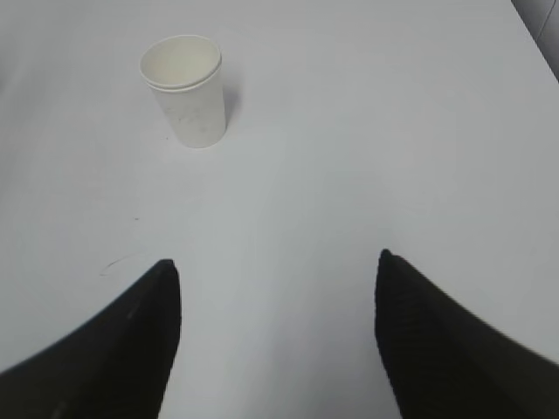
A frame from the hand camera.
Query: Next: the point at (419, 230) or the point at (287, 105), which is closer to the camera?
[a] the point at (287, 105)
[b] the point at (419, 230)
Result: b
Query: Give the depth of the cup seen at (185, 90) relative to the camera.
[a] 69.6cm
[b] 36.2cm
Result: b
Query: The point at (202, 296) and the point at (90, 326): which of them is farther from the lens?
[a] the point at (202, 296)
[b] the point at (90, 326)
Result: a
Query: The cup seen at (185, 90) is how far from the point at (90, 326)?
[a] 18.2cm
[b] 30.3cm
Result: b
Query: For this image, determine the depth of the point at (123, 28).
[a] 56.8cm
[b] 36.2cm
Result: a
